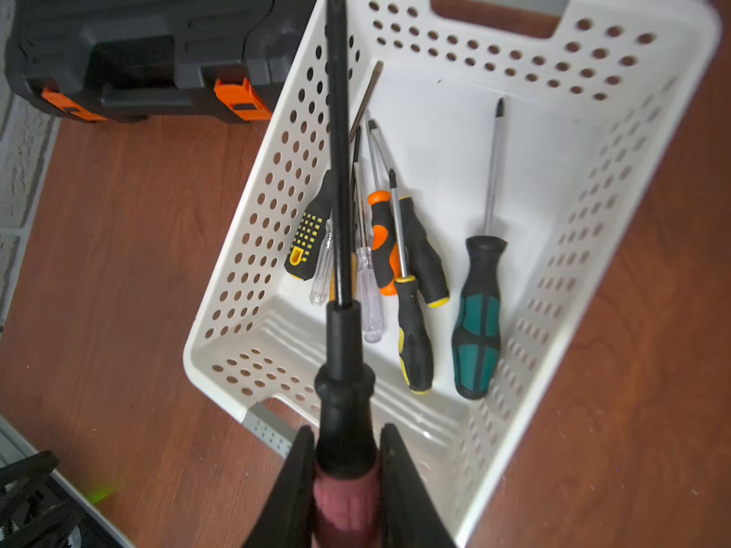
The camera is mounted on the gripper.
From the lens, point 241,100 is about 0.249 m away.
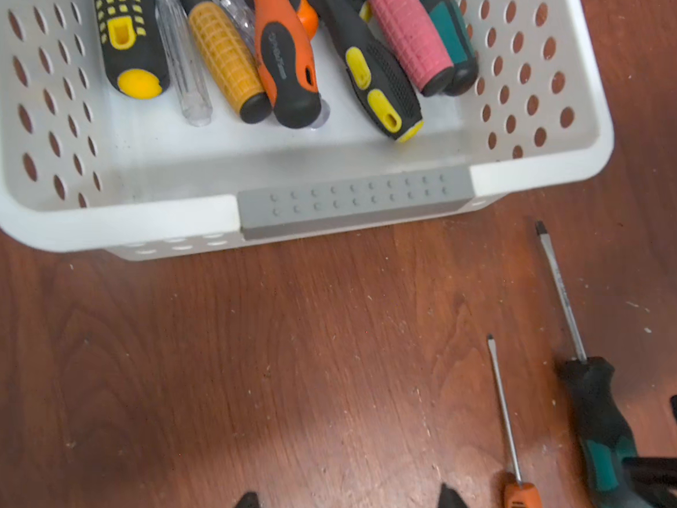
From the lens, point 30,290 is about 0.182 m away.
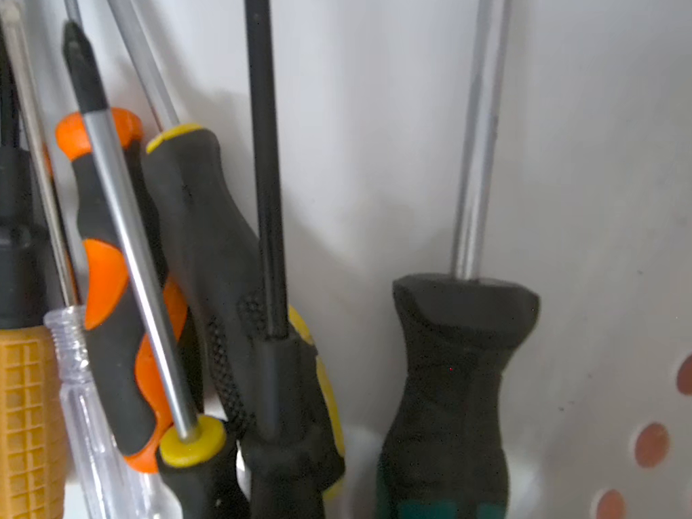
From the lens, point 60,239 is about 0.109 m away.
